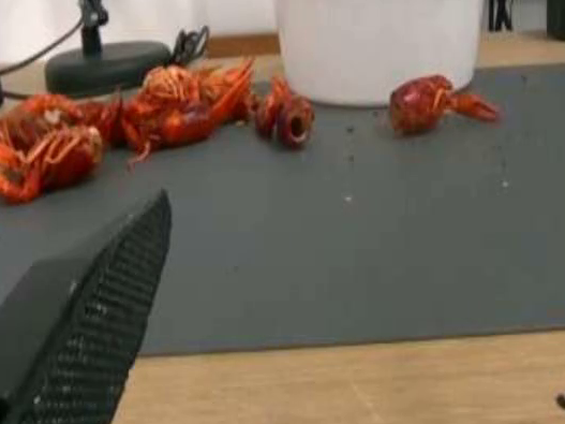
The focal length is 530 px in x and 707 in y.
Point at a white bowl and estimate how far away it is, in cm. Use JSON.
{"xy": [378, 24], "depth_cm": 42.8}
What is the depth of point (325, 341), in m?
0.196
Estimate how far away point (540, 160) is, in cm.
33.4
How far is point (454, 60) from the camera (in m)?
0.462
